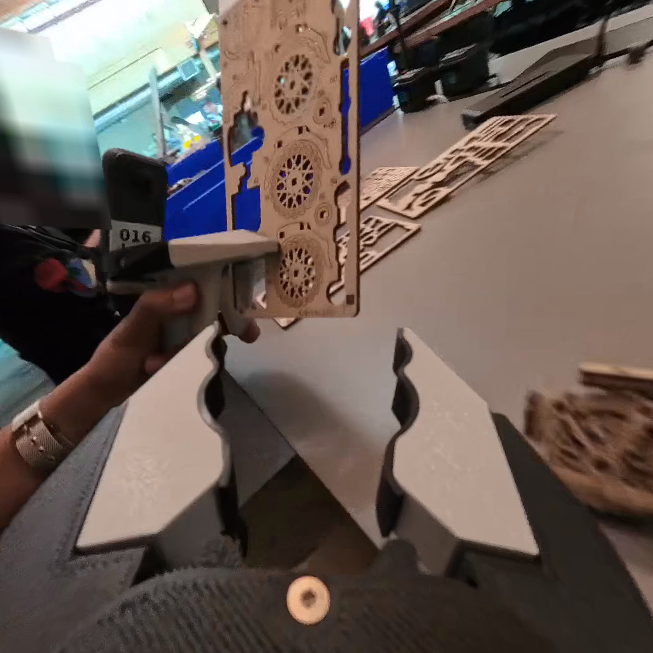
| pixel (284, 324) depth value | 32.6 centimeters. |
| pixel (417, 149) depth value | 54.0 centimeters. |
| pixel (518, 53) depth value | 68.6 centimeters. |
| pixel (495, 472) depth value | 7.2 centimeters. |
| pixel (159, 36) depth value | 524.3 centimeters. |
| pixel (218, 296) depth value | 20.2 centimeters. |
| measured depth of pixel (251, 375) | 29.1 centimeters. |
